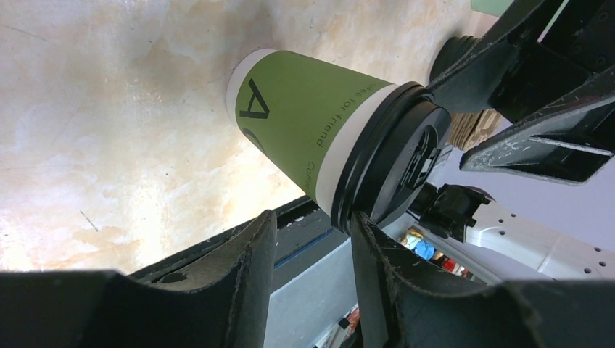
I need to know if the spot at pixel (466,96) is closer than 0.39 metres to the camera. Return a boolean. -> true
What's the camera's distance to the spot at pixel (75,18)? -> Its depth is about 12.8 centimetres.
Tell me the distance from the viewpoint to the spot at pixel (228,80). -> Approximately 20.1 centimetres.
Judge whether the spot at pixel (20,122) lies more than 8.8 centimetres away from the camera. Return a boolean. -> true
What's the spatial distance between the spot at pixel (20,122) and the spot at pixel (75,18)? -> approx 5.0 centimetres
